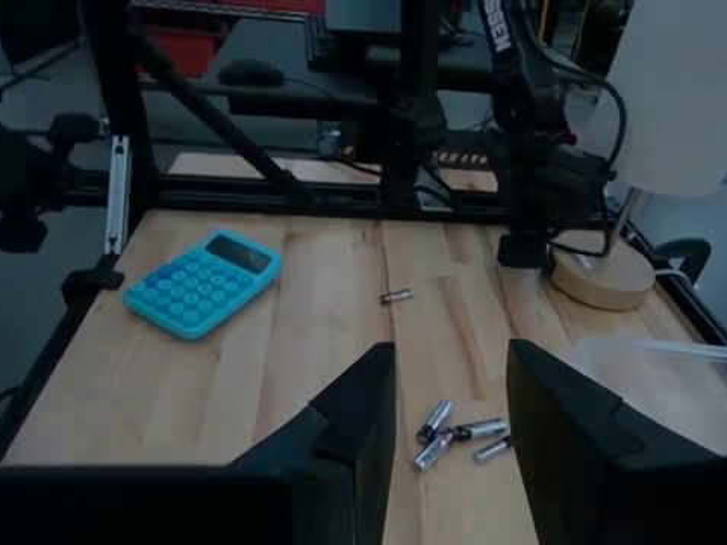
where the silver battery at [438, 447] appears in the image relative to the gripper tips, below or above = Below.
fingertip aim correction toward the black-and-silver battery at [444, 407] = 0.036 m right, 0.227 m down.
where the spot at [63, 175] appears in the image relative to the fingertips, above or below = Above.
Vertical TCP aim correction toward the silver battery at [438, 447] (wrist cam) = Down.
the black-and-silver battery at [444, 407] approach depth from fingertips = 0.299 m.
